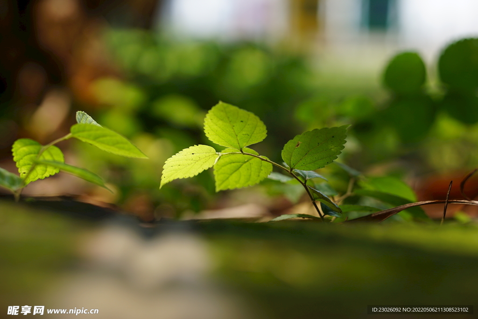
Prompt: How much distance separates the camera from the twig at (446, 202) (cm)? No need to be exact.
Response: 25 centimetres.

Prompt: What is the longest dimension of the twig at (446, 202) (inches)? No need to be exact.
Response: 1 inch.

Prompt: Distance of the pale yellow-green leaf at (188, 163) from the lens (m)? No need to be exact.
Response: 0.26 metres.

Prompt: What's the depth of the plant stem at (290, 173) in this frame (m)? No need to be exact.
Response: 0.26 metres.

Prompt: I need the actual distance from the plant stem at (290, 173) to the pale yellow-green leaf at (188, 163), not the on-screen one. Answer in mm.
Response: 61 millimetres.

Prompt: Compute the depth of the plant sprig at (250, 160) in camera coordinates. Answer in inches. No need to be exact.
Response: 10 inches.

